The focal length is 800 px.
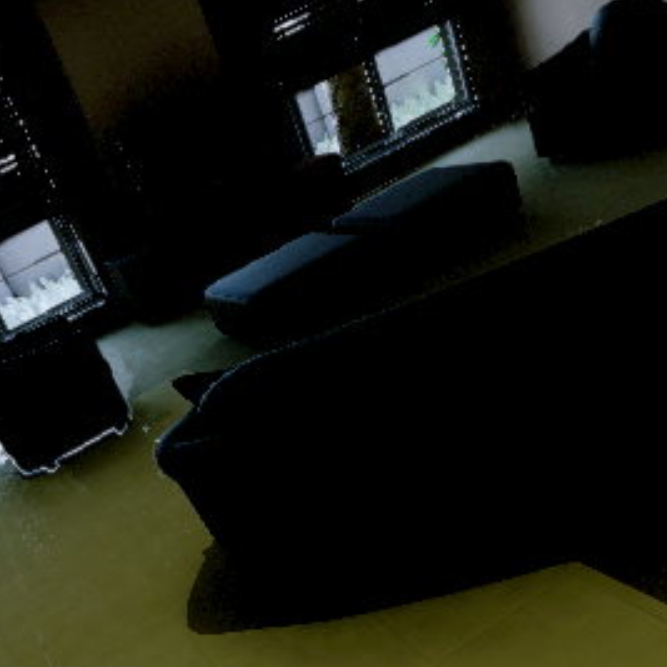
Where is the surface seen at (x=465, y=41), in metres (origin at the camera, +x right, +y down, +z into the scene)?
(1.21, -2.71, 9.01)

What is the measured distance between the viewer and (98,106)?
719 cm

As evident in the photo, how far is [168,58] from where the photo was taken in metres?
7.45

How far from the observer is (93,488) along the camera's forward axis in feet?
13.7

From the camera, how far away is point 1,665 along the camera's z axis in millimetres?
2826

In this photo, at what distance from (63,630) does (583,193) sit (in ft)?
14.6

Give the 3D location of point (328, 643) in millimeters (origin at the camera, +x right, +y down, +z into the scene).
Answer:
(-13, 972, 2372)

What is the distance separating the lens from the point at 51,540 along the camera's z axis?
3737mm

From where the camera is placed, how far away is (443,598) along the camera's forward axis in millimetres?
2415

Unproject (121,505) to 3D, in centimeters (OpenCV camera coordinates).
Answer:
(-107, 87, 384)

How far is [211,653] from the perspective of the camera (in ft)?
8.21

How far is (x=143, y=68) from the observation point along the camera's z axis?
289 inches

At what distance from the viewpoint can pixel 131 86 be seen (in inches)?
288
